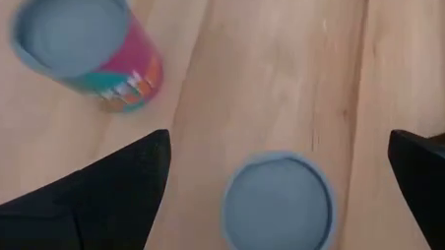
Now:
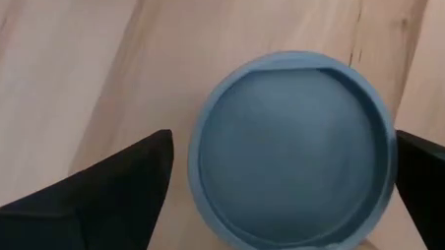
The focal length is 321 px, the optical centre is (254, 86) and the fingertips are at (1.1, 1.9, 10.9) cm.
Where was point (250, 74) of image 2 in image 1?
[247, 167]
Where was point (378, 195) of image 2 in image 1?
[326, 237]
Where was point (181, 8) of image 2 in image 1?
[199, 127]
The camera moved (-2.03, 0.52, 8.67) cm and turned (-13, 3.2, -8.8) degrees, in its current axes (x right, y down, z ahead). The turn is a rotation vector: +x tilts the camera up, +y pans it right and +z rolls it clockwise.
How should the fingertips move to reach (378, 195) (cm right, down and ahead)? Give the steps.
Match in image 1: (326, 237)
Lens distortion: small
Without the rotation = (326, 237) rotated by (13, -3.2, 8.8) degrees = (286, 162)
Disparity in x = 286 - 378 = -92 px
Pixels from centre = 286 - 254 = 32 px
Depth = (focal length · move right - pixels from centre · move ahead) / disparity = (321 · (-2.03) - 32 · 8.67) / (-92) = (-651.63 - 277.44) / (-92) = -929.07 / (-92) = 10.1 cm
Right of the camera = (x - centre x) · depth / focal length = (378 - 254) · 10.1 / 321 = 3.9 cm
Down from the camera = (y - centre y) · depth / focal length = (195 - 86) · 10.1 / 321 = 3.4 cm
Offset = (right, down, depth) - fingertips = (3.9, 3.4, 10.1) - (1.1, 1.9, 10.9) = (2.8, 1.5, -0.8) cm
Would closing now pinch that exact spot? maybe
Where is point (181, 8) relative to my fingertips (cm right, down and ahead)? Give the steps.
Match in image 1: (199, 127)
Lens distortion: small
Without the rotation = (199, 127) rotated by (13, -3.2, 8.8) degrees = (180, 44)
Disparity in y = 44 - 8 = 36 px
Pixels from centre = 44 - 86 = -42 px
Depth = (focal length · move down - pixels from centre · move ahead) / disparity = (321 · 0.52 - (-42) · 8.67) / 36 = (166.92 - (-364.14)) / 36 = 531.06 / 36 = 14.8 cm
Right of the camera = (x - centre x) · depth / focal length = (181 - 254) · 14.8 / 321 = -3.4 cm
Down from the camera = (y - centre y) · depth / focal length = (8 - 86) · 14.8 / 321 = -3.6 cm
Offset = (right, down, depth) - fingertips = (-3.4, -3.6, 14.8) - (1.1, 1.9, 10.9) = (-4.5, -5.5, 3.9) cm
Would closing now pinch that exact spot? no
